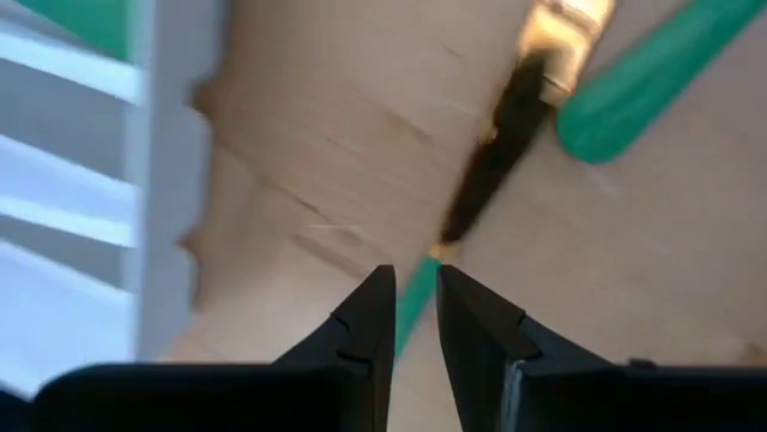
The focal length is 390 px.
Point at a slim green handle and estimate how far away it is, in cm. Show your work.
Location: (605, 115)
Endpoints: (637, 45), (682, 91)
Size in pixels = sqrt((682 - 637)^2 + (91 - 45)^2) = 64 px
Actual size: about 1.8 cm
Depth = focal length * actual size / size in pixels = 390 * 1.8 / 64 = 11.0 cm
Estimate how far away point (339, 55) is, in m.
0.132
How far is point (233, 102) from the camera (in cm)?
14.7
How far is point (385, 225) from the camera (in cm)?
14.8
